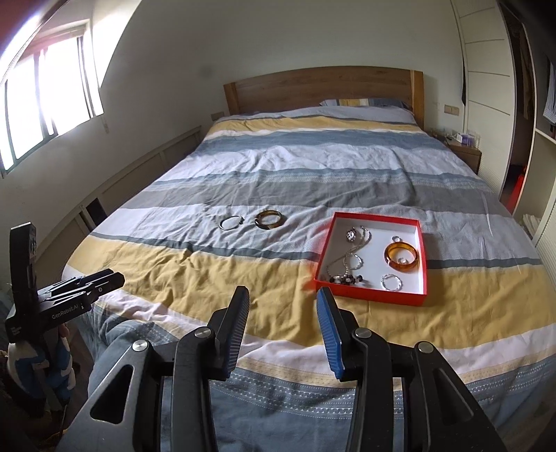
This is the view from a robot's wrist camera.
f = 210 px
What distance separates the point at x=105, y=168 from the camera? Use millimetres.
About 1131 millimetres
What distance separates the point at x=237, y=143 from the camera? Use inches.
About 52 inches
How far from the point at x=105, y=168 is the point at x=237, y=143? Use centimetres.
About 104 centimetres
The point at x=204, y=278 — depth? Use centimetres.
About 44 centimetres
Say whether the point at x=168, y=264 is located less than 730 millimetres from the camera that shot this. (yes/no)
Yes
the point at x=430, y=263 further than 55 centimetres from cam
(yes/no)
No
